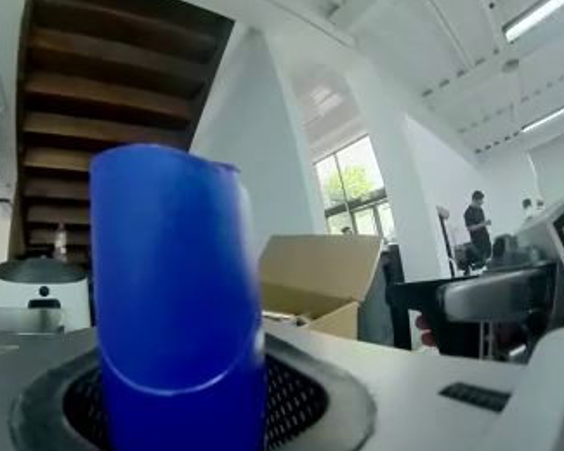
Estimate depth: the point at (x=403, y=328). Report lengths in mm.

1786 millimeters

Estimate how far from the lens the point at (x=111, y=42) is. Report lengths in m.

1.10 meters

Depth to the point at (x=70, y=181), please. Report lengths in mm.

1553 millimeters

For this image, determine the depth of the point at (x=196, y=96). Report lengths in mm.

1668 millimeters

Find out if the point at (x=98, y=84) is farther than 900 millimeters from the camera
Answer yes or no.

Yes

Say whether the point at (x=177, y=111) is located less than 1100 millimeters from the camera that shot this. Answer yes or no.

No

